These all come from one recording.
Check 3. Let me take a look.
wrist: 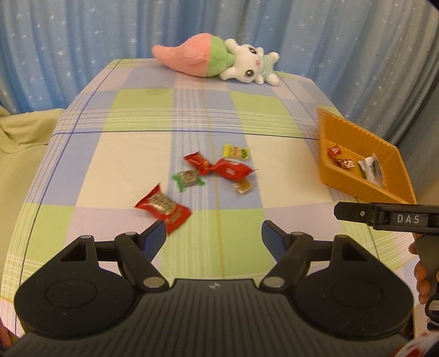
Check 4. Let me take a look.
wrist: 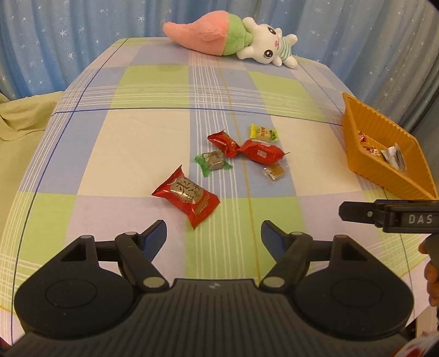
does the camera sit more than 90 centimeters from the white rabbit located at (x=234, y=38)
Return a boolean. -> False
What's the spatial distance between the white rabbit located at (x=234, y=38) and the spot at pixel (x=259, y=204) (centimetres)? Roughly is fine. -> 42 centimeters
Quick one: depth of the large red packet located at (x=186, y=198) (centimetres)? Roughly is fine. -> 21 centimeters
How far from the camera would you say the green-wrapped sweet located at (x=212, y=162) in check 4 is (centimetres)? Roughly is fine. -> 27 centimeters
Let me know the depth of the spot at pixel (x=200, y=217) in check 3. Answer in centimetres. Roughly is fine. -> 29 centimeters
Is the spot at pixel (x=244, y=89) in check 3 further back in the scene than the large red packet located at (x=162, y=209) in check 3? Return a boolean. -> True
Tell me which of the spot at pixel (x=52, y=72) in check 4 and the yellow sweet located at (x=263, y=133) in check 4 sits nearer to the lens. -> The yellow sweet located at (x=263, y=133) in check 4
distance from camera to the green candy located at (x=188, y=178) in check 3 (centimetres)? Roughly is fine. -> 31 centimeters
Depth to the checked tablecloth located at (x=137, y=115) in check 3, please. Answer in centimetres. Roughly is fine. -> 42 centimeters
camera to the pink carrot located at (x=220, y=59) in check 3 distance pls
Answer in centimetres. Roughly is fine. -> 50 centimeters
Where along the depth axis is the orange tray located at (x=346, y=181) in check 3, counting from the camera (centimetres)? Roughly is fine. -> 32 centimeters
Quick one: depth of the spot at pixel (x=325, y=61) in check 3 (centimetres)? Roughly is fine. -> 77 centimeters
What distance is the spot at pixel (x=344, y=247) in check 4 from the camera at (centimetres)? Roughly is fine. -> 8 centimeters
